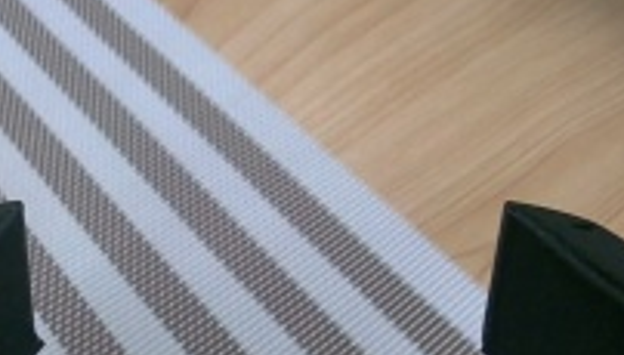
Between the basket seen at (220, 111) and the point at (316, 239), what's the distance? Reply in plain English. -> I don't see the basket anywhere in the frame.
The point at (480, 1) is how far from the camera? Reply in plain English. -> From the viewpoint of this photo, the point at (480, 1) is 25.7cm away.
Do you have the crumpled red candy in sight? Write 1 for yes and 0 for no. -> 0
